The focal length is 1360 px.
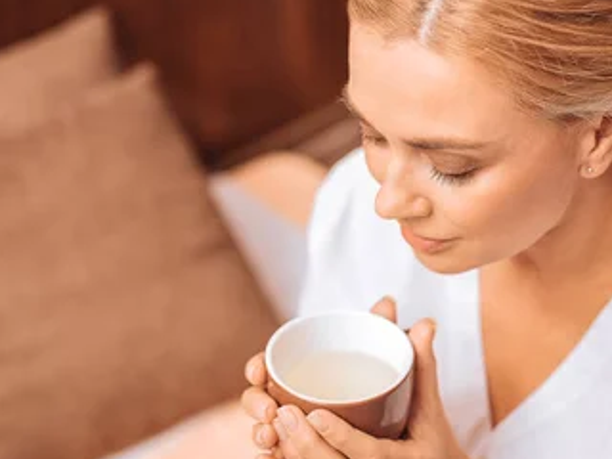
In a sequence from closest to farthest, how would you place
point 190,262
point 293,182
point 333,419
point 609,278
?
point 333,419
point 609,278
point 190,262
point 293,182

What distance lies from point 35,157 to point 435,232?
2.59 ft

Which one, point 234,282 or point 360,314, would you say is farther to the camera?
point 234,282

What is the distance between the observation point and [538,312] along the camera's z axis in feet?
3.67

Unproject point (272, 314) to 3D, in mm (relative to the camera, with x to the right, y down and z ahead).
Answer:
(-41, 106, 1697)

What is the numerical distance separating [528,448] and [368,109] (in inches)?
12.9

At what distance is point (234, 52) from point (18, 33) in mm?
368

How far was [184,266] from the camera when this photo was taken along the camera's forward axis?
5.39 feet

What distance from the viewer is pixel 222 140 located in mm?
2191

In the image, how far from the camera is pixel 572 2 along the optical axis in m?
0.89

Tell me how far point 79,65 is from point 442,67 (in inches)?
39.2

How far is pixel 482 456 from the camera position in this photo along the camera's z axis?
1111 mm

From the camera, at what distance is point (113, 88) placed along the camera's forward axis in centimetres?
173

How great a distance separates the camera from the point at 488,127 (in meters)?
0.91

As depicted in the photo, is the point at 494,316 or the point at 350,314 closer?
the point at 350,314

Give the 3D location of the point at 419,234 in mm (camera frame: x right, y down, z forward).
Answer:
(81, 3, 968)

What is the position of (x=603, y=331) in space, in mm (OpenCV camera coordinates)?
(233, 80, 1056)

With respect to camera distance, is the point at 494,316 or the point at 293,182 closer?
the point at 494,316

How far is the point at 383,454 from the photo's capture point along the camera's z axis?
0.89 m

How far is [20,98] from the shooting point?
174 cm

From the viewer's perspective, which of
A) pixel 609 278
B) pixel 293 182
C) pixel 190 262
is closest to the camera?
pixel 609 278

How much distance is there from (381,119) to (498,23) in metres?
0.10

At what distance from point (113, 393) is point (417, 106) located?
77 centimetres
